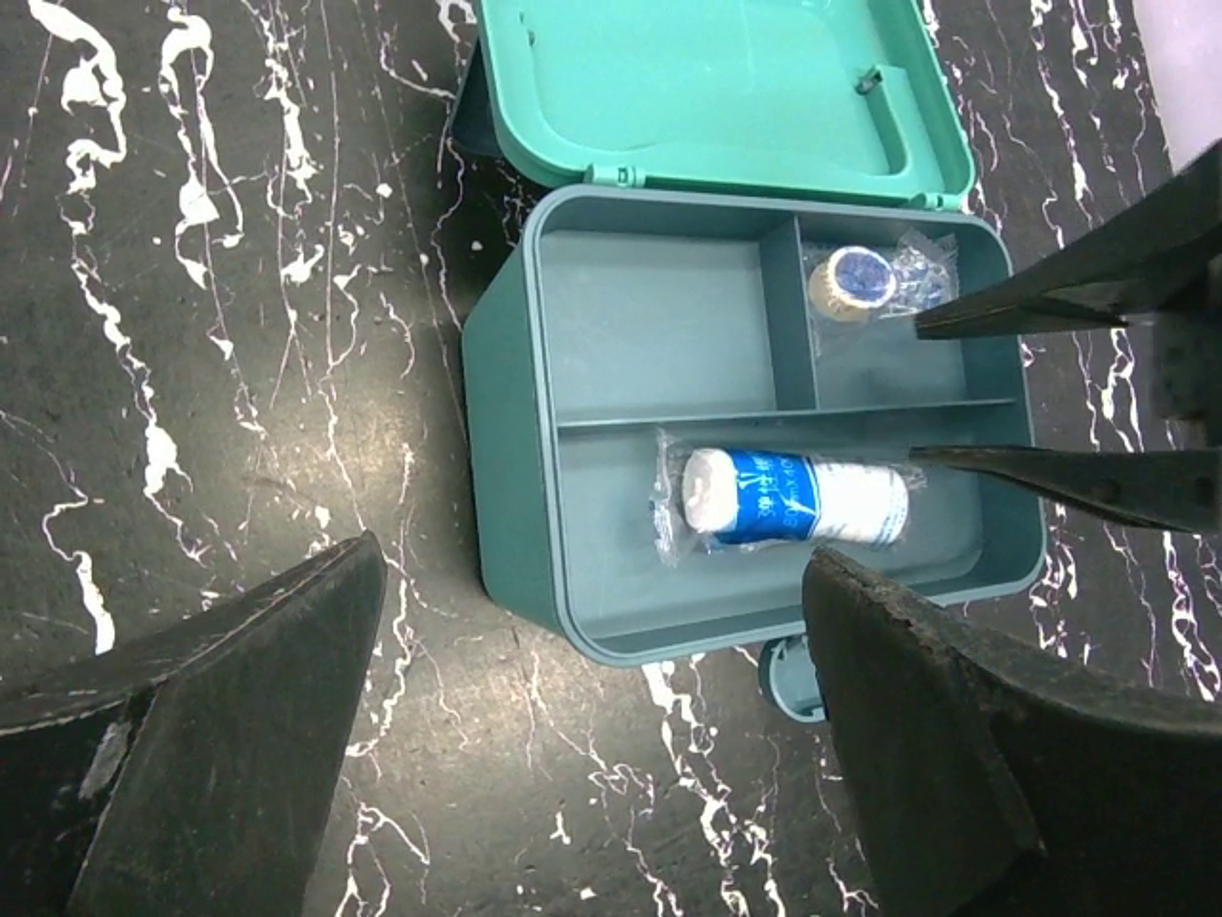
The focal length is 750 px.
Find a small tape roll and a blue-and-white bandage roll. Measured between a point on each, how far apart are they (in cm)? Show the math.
Small tape roll: at (850, 285), depth ≈ 29.1 cm
Blue-and-white bandage roll: at (745, 497), depth ≈ 25.4 cm
Gap across the image ≈ 9.5 cm
Depth gap = 29.1 − 25.4 = 3.7 cm
Total distance = √(gap across the image² + depth gap²) = √(9.5² + 3.7²) = 10.2 cm
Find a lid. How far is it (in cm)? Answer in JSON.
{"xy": [757, 96], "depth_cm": 32.8}
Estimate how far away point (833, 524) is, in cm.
26.7
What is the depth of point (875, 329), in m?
0.31
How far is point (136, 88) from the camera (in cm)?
31.2
